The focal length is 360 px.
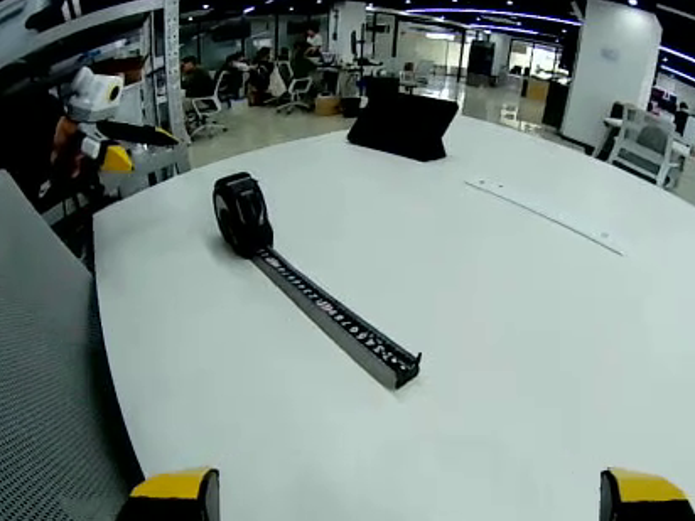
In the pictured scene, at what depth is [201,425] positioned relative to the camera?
22.4 centimetres

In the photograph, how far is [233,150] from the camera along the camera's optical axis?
359.9cm

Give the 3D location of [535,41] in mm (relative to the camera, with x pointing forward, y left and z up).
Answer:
(4985, -3174, 4176)

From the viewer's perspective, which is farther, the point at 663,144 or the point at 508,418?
the point at 663,144

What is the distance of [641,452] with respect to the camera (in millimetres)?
170

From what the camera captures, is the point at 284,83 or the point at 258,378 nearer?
the point at 258,378

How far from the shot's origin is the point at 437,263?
382 mm

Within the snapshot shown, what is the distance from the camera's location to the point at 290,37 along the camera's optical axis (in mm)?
5663

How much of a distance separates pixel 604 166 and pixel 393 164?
2.148 ft

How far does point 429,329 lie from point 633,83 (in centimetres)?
593.3

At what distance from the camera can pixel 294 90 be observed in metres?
5.129

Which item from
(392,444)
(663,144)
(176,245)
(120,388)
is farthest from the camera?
(663,144)

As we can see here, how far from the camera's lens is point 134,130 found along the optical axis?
1.490 feet

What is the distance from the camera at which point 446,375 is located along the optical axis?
25.5 centimetres

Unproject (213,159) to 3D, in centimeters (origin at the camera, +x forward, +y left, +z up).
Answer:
(339.5, 138.4, 105.4)

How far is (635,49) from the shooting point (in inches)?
130.53

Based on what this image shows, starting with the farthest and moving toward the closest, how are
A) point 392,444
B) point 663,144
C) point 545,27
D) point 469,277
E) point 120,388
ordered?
point 545,27, point 663,144, point 469,277, point 120,388, point 392,444

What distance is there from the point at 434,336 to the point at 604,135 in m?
3.646

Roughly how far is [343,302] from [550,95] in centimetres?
638.2

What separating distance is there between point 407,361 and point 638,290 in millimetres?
328

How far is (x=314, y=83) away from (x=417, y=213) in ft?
17.759

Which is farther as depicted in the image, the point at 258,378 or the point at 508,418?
the point at 258,378

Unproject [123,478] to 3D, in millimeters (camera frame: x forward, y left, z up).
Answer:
(192, 176, -151)
